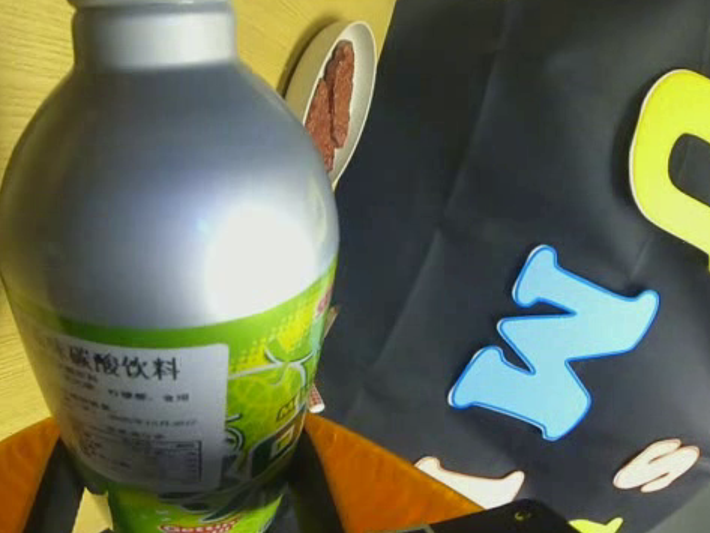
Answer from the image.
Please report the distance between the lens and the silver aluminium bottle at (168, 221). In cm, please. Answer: Looks like 6.3 centimeters.
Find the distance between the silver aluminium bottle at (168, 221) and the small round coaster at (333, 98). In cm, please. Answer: Estimated: 45.2 centimeters.
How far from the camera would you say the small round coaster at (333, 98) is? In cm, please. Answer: Roughly 47.4 centimeters from the viewpoint.
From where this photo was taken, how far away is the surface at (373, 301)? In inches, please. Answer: The camera is 30.7 inches from the surface at (373, 301).
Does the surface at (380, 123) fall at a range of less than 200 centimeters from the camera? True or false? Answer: True
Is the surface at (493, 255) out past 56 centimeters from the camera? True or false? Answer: True
